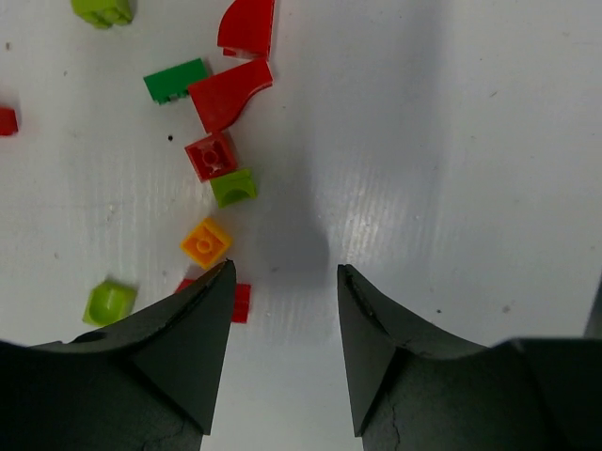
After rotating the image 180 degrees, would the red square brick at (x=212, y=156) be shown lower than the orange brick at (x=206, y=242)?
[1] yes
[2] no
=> 1
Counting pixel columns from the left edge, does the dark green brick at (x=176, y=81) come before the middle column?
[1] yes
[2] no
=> 1
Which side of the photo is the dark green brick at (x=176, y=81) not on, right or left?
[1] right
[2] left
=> 1
